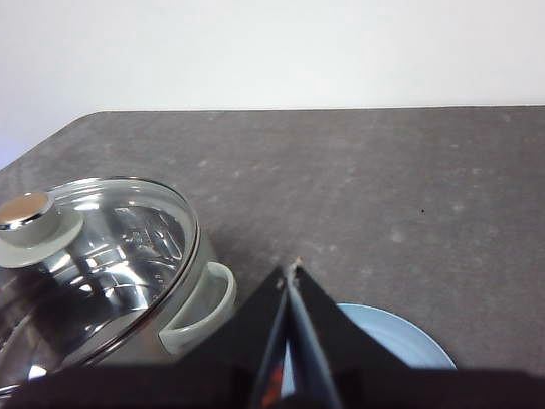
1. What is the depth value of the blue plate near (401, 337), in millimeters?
398
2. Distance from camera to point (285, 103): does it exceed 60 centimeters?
yes
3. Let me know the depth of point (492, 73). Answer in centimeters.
68.8
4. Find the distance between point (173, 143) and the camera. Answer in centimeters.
84.4
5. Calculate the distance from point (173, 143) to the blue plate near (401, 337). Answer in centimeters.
58.2
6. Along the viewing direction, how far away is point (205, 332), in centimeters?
32.2
